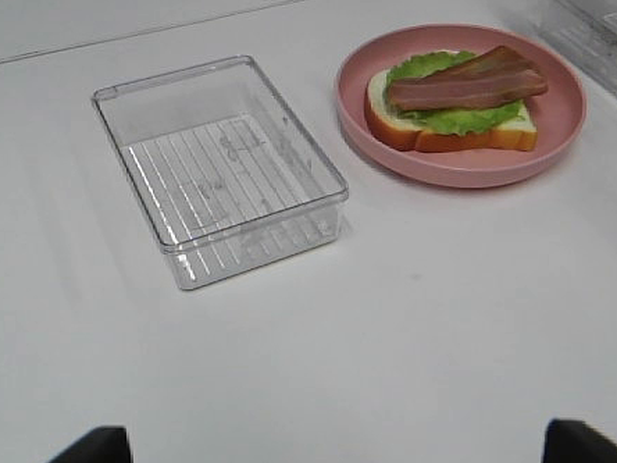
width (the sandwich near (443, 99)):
14 centimeters
